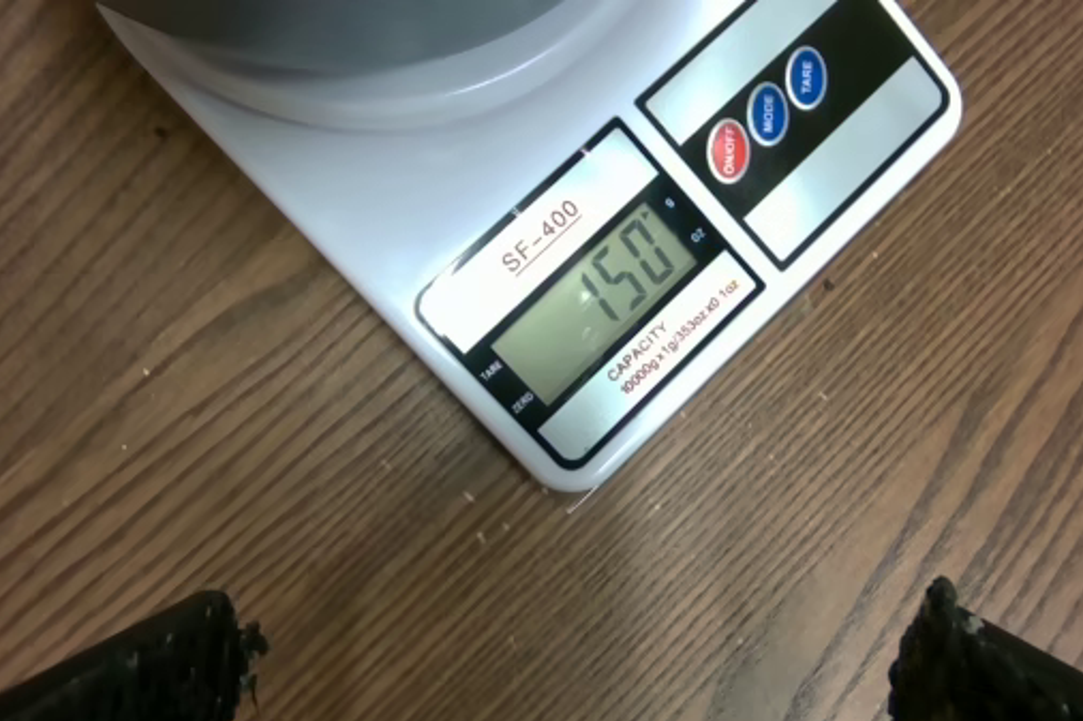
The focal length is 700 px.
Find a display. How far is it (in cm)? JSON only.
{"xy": [632, 268], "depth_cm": 16.8}
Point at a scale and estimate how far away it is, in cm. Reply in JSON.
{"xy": [578, 191], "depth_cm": 16.6}
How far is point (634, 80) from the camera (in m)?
0.167
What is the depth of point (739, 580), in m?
0.182
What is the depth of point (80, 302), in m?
0.174
